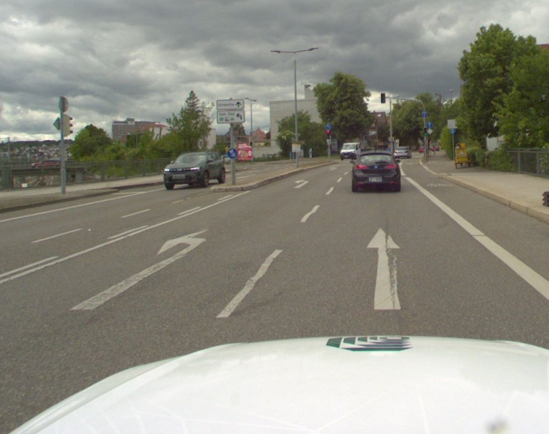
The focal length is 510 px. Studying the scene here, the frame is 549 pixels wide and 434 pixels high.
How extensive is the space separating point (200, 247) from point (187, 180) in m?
15.5

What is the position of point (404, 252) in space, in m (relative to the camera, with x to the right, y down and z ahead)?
(1.94, 0.52, 7.40)

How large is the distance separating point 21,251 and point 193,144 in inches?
1621

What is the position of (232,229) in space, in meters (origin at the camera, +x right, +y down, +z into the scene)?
(-0.74, 0.21, 10.23)

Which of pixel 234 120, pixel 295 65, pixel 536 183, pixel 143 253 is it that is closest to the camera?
pixel 143 253

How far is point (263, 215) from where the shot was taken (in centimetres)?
1241

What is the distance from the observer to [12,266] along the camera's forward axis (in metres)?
8.06

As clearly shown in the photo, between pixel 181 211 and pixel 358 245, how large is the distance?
7.10 meters

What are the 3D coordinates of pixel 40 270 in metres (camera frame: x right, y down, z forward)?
(-3.01, 0.64, 7.54)

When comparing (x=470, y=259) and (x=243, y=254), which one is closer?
(x=470, y=259)

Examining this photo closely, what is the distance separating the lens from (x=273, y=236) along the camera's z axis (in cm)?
923

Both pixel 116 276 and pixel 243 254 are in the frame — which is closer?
pixel 116 276

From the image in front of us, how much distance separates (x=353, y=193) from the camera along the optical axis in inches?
678

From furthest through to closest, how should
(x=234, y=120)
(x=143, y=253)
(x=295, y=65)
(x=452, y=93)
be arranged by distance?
1. (x=452, y=93)
2. (x=295, y=65)
3. (x=234, y=120)
4. (x=143, y=253)

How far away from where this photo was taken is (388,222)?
10.5 metres

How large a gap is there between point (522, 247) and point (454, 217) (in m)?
3.50

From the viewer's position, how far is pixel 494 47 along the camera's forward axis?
83.1ft

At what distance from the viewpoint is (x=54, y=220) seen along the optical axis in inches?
561

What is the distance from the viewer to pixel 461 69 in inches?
1041

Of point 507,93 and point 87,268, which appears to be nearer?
point 87,268

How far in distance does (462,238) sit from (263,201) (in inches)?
326

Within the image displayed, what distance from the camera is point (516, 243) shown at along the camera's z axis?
7.78 metres

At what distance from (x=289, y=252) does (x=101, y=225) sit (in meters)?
6.31
